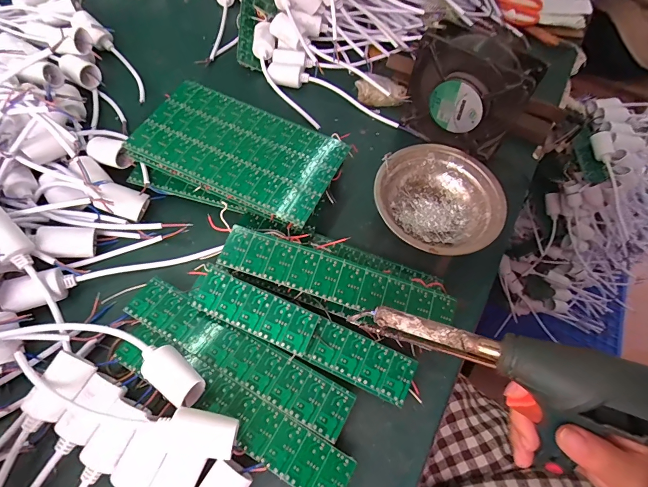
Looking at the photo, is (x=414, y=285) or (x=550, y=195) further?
(x=550, y=195)

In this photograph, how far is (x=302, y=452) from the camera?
268 mm

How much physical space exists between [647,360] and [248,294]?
4.772ft

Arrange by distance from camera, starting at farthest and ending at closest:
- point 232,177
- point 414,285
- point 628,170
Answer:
point 628,170 → point 232,177 → point 414,285

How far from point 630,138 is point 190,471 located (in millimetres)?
795

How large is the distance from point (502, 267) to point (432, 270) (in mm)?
504

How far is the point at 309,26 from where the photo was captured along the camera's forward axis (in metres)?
0.49

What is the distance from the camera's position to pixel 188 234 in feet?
1.21

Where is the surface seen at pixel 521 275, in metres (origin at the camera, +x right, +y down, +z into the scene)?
(0.432, 0.071, 0.801)

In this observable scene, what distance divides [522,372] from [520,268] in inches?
25.40

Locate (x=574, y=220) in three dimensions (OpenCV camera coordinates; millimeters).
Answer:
(485, -45, 710)

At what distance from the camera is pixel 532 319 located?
816mm

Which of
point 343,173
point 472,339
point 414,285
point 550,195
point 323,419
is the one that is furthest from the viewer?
point 550,195

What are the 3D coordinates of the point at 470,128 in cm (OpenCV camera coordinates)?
(16.3, -12.8, 40.8)

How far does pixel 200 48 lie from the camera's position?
512 mm

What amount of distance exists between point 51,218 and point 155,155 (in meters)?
0.11

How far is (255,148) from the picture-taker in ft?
1.23

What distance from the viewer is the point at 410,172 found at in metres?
0.41

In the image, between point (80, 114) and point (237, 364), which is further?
point (80, 114)

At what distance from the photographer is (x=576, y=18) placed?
1.951 feet

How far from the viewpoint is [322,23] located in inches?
19.63

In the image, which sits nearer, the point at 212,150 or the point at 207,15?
the point at 212,150

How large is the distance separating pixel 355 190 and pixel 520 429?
0.892 feet
